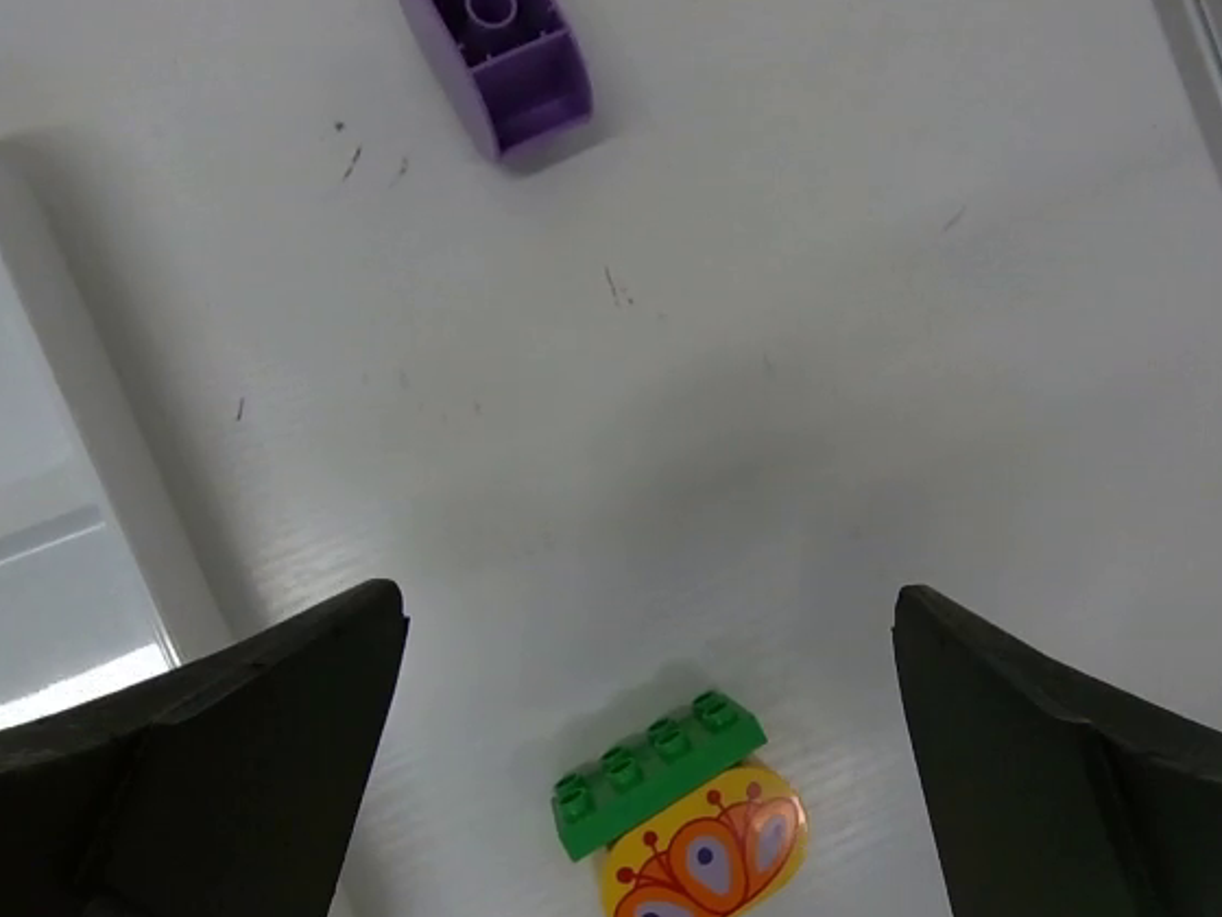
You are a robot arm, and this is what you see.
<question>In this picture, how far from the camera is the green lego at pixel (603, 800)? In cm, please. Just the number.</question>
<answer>24.1</answer>
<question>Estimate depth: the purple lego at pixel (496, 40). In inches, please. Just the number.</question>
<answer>8.9</answer>
